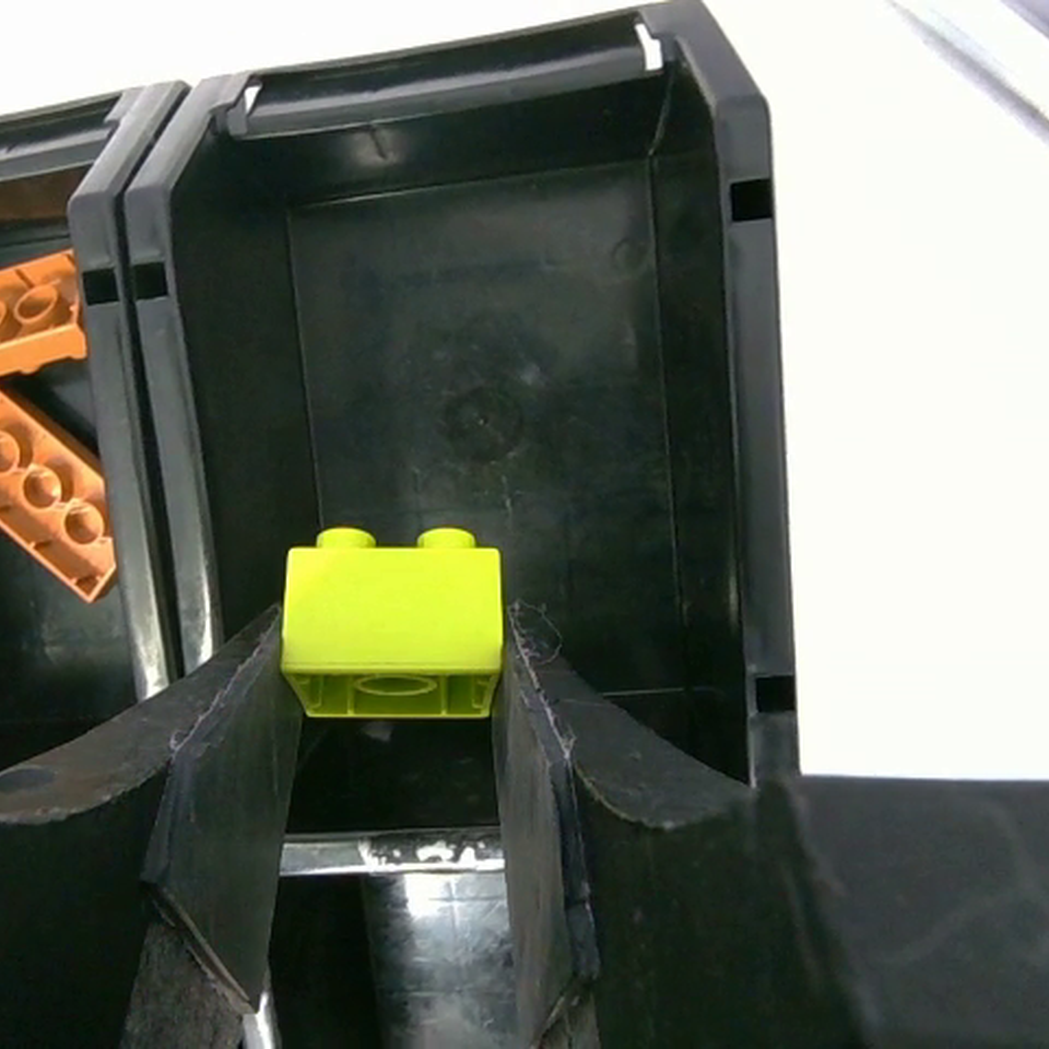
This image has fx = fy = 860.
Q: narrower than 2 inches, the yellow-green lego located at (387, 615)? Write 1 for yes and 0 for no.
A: 1
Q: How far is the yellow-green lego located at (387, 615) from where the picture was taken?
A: Around 5.2 inches.
